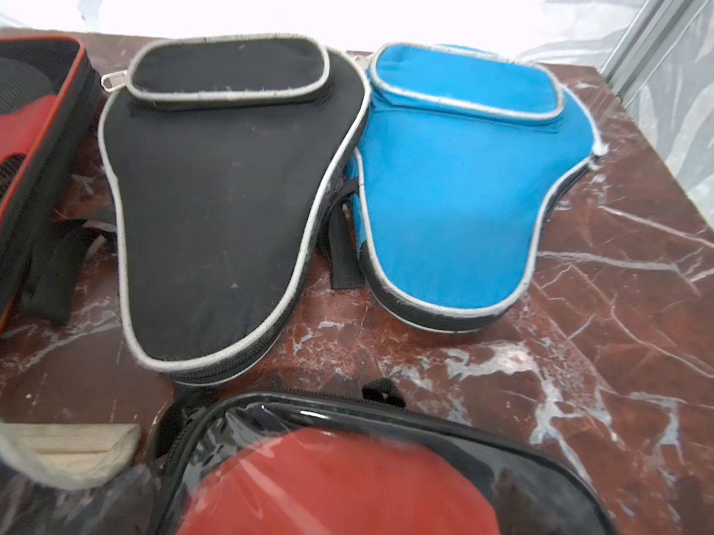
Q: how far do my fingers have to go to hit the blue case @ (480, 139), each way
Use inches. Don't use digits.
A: Right four inches / up three inches / forward seven inches.
